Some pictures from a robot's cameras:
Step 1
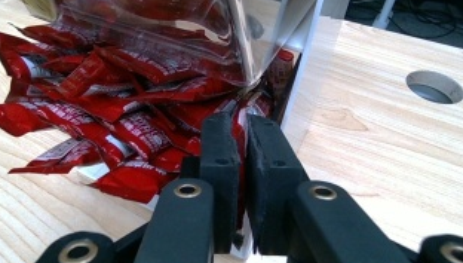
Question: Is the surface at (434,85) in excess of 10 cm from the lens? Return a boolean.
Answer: true

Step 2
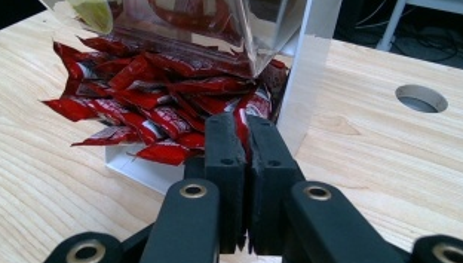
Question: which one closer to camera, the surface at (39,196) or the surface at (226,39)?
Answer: The surface at (226,39), by the look of it.

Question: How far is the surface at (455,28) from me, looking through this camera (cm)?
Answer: Roughly 186.6 cm.

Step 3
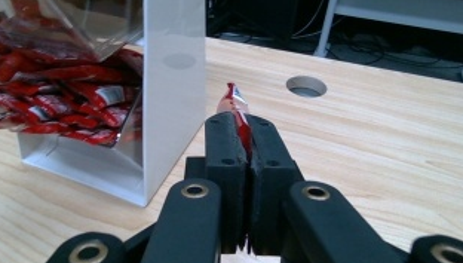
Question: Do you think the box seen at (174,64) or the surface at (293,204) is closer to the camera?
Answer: It's the surface at (293,204).

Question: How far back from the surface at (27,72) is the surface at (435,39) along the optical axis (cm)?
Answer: The gap is 169.9 cm.

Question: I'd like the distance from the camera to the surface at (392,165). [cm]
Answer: It's about 30.8 cm away.

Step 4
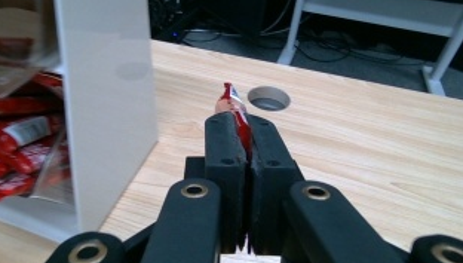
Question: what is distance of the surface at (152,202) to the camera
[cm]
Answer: Close to 25.7 cm.

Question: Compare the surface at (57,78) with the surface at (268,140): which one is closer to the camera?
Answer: The surface at (268,140), it seems.

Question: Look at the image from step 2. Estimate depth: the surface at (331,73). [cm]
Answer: Its depth is about 38.4 cm.

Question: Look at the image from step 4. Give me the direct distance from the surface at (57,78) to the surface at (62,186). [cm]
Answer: I'd say 6.9 cm.

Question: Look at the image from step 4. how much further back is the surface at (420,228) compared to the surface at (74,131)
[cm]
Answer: That's about 8.3 cm.

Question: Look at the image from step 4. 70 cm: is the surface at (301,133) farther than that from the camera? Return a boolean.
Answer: false

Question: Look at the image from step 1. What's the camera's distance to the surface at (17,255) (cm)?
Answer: 18.9 cm, roughly.

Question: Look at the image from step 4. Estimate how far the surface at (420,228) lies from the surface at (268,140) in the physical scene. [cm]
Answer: It comes to 23.0 cm.

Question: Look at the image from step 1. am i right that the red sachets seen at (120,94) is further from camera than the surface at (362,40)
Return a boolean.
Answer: false

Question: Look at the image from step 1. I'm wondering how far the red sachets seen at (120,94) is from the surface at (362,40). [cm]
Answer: They're about 31.2 cm apart.

